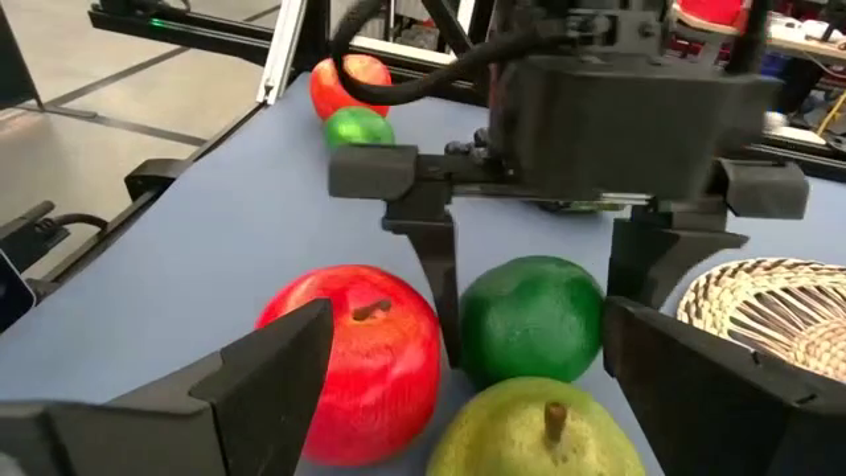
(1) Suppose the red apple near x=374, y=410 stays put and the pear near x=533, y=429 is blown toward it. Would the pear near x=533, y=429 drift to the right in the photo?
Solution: no
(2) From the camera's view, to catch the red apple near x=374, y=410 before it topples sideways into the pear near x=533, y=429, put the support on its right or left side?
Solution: right
